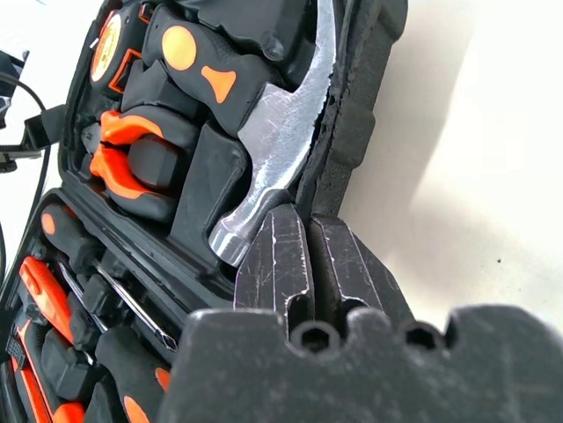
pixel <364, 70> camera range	0.097 m
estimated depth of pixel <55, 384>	0.185 m
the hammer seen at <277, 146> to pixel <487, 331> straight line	0.076 m
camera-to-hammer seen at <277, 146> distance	0.108 m
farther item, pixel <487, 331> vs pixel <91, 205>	pixel <91, 205>
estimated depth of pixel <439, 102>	0.124 m
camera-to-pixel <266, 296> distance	0.062 m
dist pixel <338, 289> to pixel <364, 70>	0.064 m
